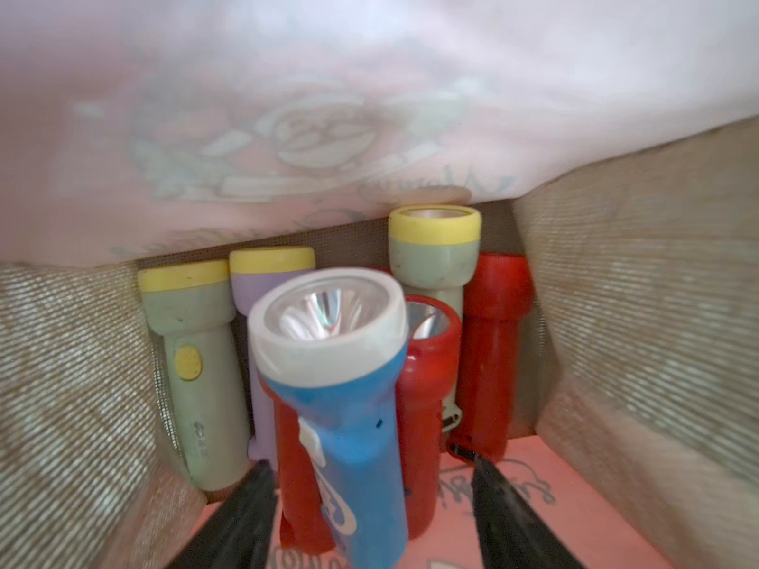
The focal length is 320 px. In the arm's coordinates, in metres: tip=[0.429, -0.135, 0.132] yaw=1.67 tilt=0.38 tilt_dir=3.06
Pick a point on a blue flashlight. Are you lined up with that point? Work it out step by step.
Blue flashlight: at (347, 418)
Where the gripper would land: (369, 445)
Offset right in the picture: about -0.008 m
Offset up in the picture: about 0.013 m
Picture right, in the arm's axes = (cos(yaw), sin(yaw)) = (cos(1.67), sin(1.67)) = (-0.099, 0.995)
Picture up, in the arm's axes = (-sin(yaw), cos(yaw)) = (-0.995, -0.099)
Move = offset right * picture right + offset up * picture up = -0.008 * (-0.099, 0.995) + 0.013 * (-0.995, -0.099) = (-0.012, -0.009) m
Target = tip + move = (0.429, -0.135) + (-0.012, -0.009) = (0.417, -0.144) m
Distance to move = sqrt((-0.012)^2 + (-0.009)^2) = 0.015 m
Lined up (within 0.02 m)? 0.015 < 0.02, so yes
